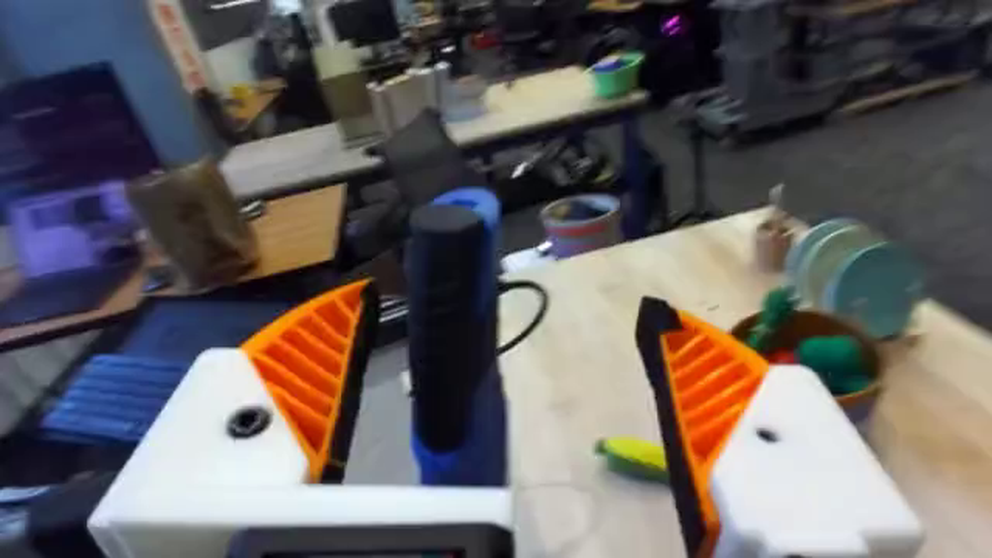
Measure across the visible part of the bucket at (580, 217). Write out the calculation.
Actual span ~ 15.0 cm
Edge pixels: (547, 232), (620, 212)
Span in the image = sqrt((620 - 547)**2 + (232 - 212)**2) = 76 px
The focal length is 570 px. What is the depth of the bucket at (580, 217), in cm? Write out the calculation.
Depth = focal length * actual span / span in the image = 570 * 15.0 / 76 = 112.5 cm
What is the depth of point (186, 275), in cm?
138.2
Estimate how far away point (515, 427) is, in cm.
66.0
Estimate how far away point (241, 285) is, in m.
1.424
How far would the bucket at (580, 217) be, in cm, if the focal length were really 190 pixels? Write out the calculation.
Depth = focal length * actual span / span in the image = 190 * 15.0 / 76 = 37.5 cm
